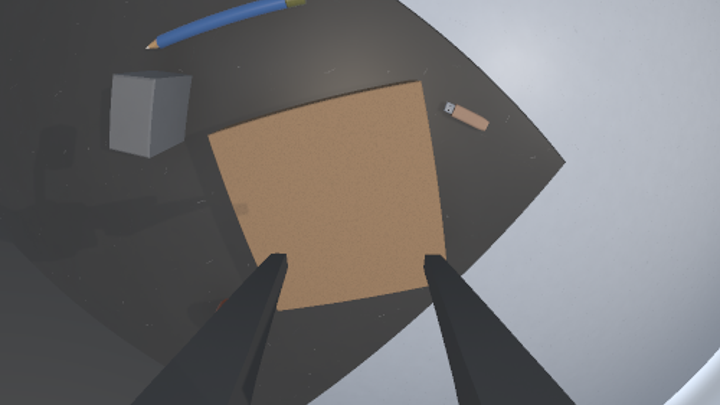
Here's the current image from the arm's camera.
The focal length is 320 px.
Q1. depth of the marker located at (229, 18)
A. 0.12 m
B. 0.04 m
C. 0.07 m
D. 0.21 m
A1. D. 0.21 m

Q2. How far into the scene is the spot at (441, 353), counting from the camera?
A. 2.06 m
B. 1.27 m
A2. B. 1.27 m

Q3. What's the range from the camera to the plug located at (467, 116)?
A. 0.08 m
B. 0.14 m
C. 0.45 m
D. 0.25 m
A3. D. 0.25 m

Q4. Is the spot at (513, 149) at a shallower depth than the block located at (149, 111)?
A. No
B. Yes
A4. A. No

Q5. Estimate the distance between the camera and the box located at (337, 192).
A. 0.36 m
B. 0.24 m
A5. B. 0.24 m

